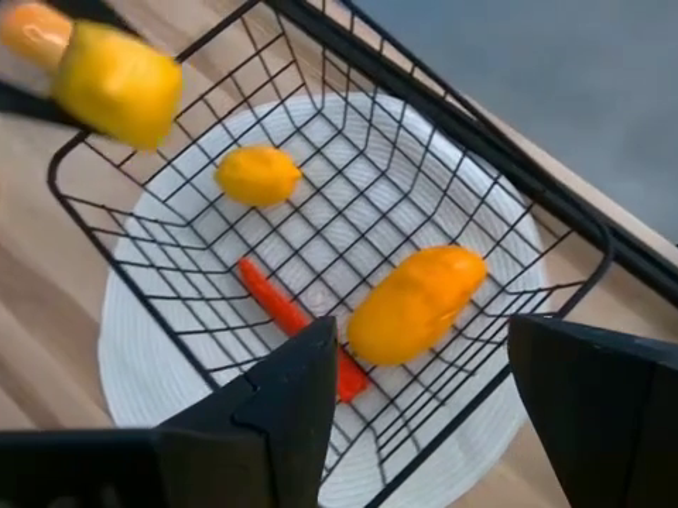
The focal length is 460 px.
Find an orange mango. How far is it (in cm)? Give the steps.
Location: (415, 305)
Endpoints: (361, 360), (471, 250)
Apparent size = sqrt((471 - 361)^2 + (360 - 250)^2) = 156 px
Physical size ≈ 11.4 cm
Depth = focal length * physical size / apparent size = 460 * 11.4 / 156 = 33.6 cm
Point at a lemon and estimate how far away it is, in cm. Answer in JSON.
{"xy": [259, 175], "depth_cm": 36.0}
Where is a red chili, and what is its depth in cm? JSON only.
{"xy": [287, 313], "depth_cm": 35.9}
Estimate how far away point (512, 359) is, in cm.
10.5
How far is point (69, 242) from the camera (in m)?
0.40
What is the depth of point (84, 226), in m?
0.27
